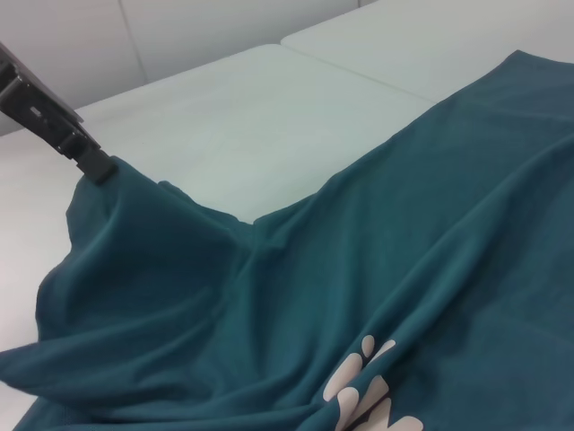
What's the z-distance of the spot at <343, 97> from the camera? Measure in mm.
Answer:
653 mm
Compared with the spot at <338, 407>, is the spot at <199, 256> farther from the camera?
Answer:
Yes
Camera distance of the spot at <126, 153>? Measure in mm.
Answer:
628 mm
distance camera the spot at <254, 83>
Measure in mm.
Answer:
741 mm
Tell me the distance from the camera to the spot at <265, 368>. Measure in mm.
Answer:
335 mm
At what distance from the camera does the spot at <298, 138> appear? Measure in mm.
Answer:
585 mm
